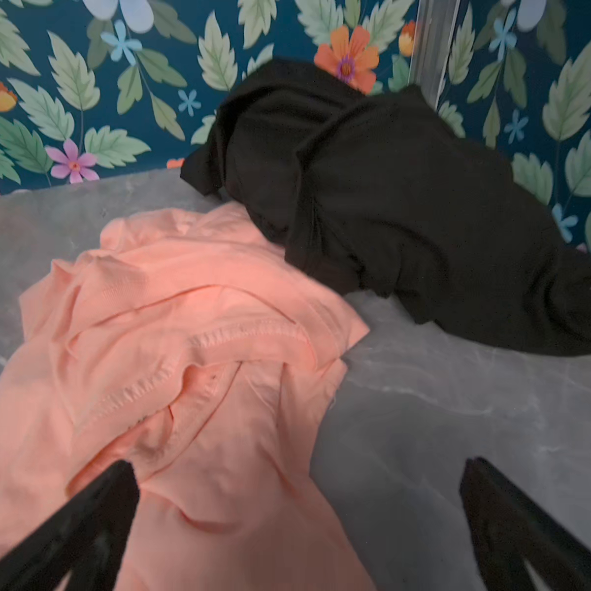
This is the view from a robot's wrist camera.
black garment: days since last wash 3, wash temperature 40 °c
Operator: Does the direction the gripper faces take it within 30 mm of the salmon-orange shirt seen at (x=185, y=358)?
Robot: no
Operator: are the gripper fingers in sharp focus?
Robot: no, the fingers at the bottom edges look blurry.
Operator: Tell me how much farther the gripper must advance to line up with the salmon-orange shirt seen at (x=185, y=358). Report lengths in millimetres. No need to be exact.
Robot: 96 mm
Operator: Hey, is the black garment seen at (x=391, y=204) within 200 mm of your fingertips right now?
Robot: yes
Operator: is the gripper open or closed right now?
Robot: it's open, with its two fingers spread wide apart.
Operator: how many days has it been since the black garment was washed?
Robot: 3 days
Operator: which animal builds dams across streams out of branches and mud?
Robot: a beaver
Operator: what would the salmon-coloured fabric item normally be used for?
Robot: wearing as clothing
